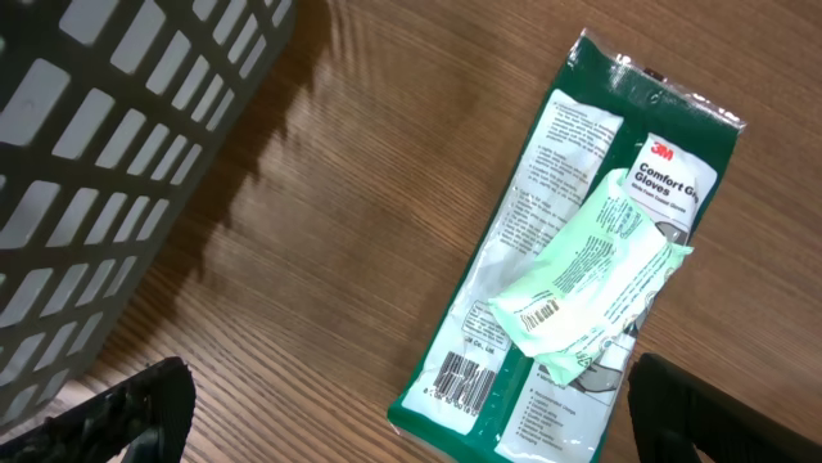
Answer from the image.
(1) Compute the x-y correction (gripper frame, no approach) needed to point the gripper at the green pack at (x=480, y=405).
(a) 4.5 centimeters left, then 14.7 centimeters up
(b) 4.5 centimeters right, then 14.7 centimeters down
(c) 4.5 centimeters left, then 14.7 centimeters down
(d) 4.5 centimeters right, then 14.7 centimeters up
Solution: b
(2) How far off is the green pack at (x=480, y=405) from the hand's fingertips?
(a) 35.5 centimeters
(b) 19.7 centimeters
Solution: b
